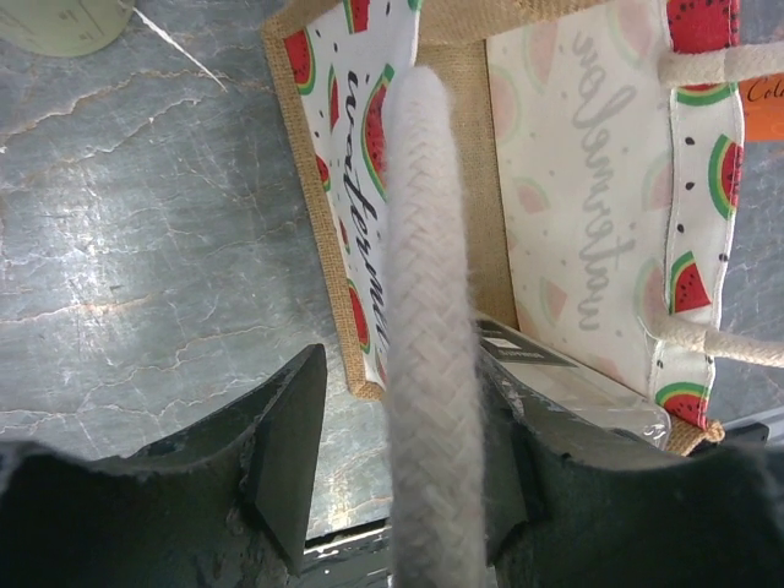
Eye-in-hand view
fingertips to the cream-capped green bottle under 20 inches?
yes
